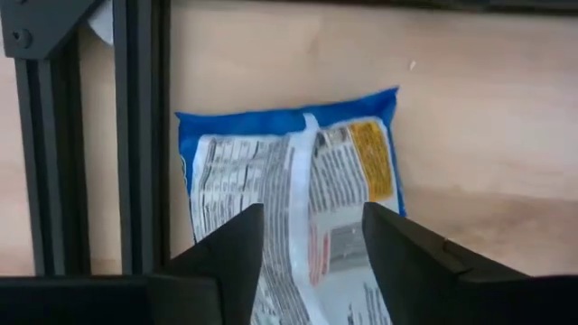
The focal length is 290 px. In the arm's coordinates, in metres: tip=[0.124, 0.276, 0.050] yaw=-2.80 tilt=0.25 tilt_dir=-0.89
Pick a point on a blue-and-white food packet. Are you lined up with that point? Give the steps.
Blue-and-white food packet: at (297, 190)
Where the gripper would land: (318, 204)
Offset right in the picture ≈ -0.008 m
Offset up in the picture ≈ 0.006 m
Picture right, in the arm's axes = (cos(yaw), sin(yaw)) = (cos(-2.80), sin(-2.80)) = (-0.942, -0.335)
Picture up, in the arm's axes = (-sin(yaw), cos(yaw)) = (0.335, -0.942)
Move = offset right × picture right + offset up × picture up = -0.008 × (-0.942, -0.335) + 0.006 × (0.335, -0.942) = (0.010, -0.003) m
Goal = tip + move = (0.124, 0.276) + (0.010, -0.003) = (0.134, 0.273) m
Length of the move = √(0.010² + (-0.003)²) = 0.010 m
Lined up (within 0.02 m)? 0.010 < 0.02, so yes
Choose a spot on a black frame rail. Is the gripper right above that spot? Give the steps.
Black frame rail: at (140, 136)
Where the gripper would land: (318, 204)
Offset right in the picture ≈ -0.095 m
Offset up in the picture ≈ 0.029 m
Picture right, in the arm's axes = (cos(yaw), sin(yaw)) = (cos(-2.80), sin(-2.80)) = (-0.942, -0.335)
Picture up, in the arm's axes = (-sin(yaw), cos(yaw)) = (0.335, -0.942)
Move = offset right × picture right + offset up × picture up = -0.095 × (-0.942, -0.335) + 0.029 × (0.335, -0.942) = (0.099, 0.005) m
Goal = tip + move = (0.124, 0.276) + (0.099, 0.005) = (0.223, 0.281) m
Length of the move = √(0.099² + 0.005²) = 0.099 m
Lined up (within 0.02 m)? 0.099 ≥ 0.02, so no
